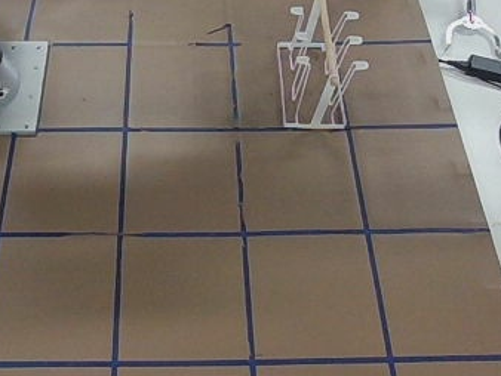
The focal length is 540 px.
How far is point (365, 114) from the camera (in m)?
1.19
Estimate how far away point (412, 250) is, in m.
1.04
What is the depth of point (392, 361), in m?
0.94
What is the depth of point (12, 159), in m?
1.15
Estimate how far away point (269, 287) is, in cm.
100.8
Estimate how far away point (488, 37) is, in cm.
139.2
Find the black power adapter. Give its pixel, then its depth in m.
(479, 65), 1.335 m
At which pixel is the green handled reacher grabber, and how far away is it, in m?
(470, 19), 1.401 m
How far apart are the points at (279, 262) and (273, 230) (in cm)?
6.6
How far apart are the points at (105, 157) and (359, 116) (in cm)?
55.9
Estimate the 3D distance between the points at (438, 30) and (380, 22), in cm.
19.6
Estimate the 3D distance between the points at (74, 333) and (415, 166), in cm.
75.8
